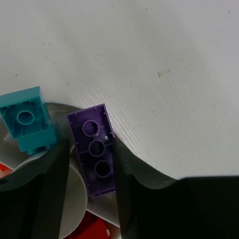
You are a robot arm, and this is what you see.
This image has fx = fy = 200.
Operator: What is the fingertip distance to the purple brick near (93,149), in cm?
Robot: Approx. 0.6 centimetres.
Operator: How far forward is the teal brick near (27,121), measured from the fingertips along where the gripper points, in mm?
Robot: Approx. 15 millimetres.
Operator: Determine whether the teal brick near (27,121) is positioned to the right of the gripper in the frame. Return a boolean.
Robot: False
